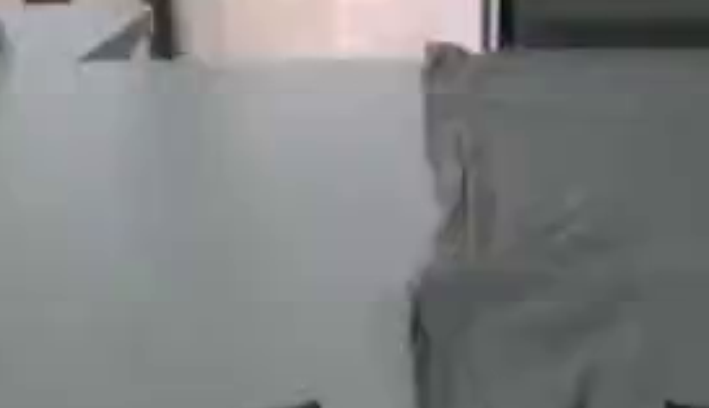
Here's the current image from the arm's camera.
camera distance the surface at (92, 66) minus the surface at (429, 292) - 326 mm
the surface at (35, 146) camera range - 528 mm
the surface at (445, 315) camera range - 334 mm
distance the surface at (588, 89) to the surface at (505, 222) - 207 mm
